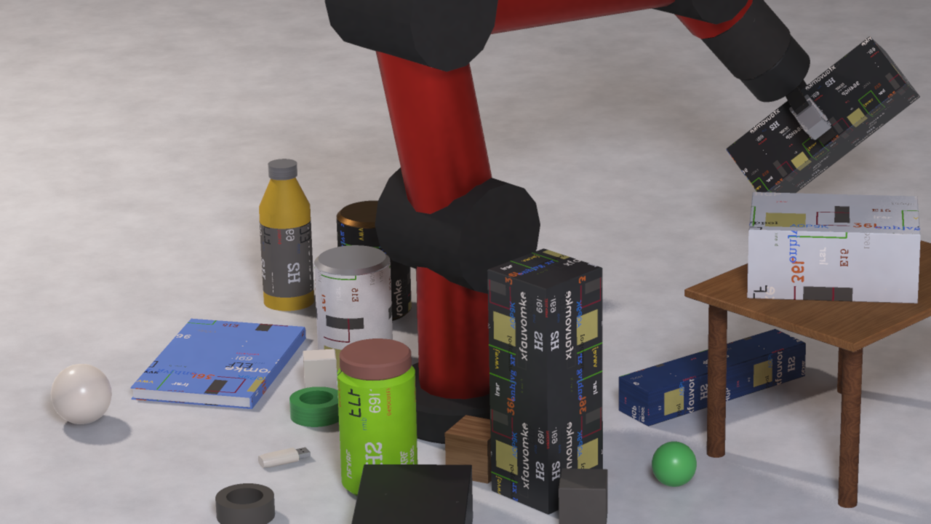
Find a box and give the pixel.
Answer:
[544,374]

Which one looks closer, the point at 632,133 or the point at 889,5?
the point at 632,133

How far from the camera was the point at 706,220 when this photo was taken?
9.613 ft

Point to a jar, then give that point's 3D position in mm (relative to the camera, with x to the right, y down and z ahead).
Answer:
(375, 407), at (-78, 126, 2247)

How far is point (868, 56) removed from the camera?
2669 millimetres

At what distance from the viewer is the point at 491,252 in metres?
2.338

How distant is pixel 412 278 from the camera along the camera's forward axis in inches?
109.56

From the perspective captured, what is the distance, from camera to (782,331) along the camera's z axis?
2624 mm

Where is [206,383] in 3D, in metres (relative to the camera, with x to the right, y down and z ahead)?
(-0.248, 0.116, 2.501)

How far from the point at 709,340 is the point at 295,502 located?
0.393 meters

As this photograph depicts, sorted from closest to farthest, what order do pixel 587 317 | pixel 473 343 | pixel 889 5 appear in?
pixel 587 317 → pixel 473 343 → pixel 889 5

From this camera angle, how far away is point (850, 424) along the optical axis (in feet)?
7.293

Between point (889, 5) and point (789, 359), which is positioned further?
point (889, 5)

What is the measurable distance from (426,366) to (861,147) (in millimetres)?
945

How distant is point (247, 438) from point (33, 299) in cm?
44.1

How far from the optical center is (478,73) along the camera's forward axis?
347.9 cm

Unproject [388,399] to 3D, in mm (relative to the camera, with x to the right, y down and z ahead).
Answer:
(-67, 119, 2246)

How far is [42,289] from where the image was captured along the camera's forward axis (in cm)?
277.6

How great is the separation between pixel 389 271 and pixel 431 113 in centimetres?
29.2
